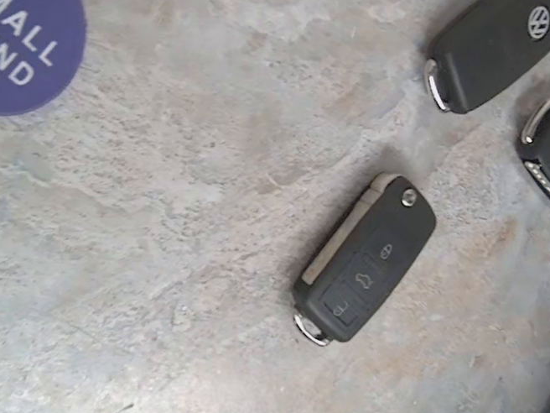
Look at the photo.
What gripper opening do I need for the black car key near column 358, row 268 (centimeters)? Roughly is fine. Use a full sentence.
A grasp on the black car key near column 358, row 268 requires a jaw opening of about 3 centimeters.

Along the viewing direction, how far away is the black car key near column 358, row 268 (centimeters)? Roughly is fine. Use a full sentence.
The estimated depth of the black car key near column 358, row 268 from the camera is 21 centimeters.

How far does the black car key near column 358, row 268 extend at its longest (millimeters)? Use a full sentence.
Taking its longest dimension, the black car key near column 358, row 268 measures about 67 millimeters.

